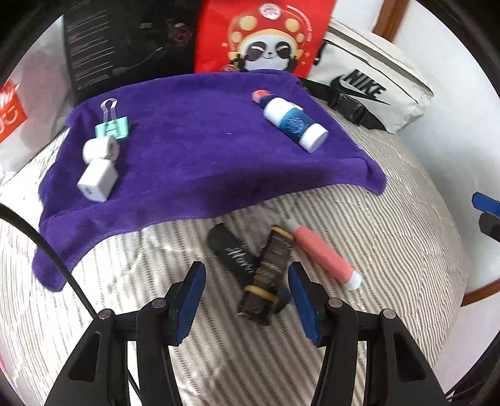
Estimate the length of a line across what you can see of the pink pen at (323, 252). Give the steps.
Actual size: about 2.0 cm
Edges: (314, 262), (330, 245)
Size in the image = sqrt((330 - 314)^2 + (262 - 245)^2) = 23 px
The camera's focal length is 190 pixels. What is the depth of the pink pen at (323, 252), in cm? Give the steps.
Distance = focal length * actual size / size in the image = 190 * 2.0 / 23 = 16.5 cm
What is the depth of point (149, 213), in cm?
12.8
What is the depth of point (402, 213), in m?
0.21
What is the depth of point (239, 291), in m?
0.14
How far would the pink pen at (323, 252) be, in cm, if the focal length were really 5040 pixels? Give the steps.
Distance = focal length * actual size / size in the image = 5040 * 2.0 / 23 = 438.3 cm
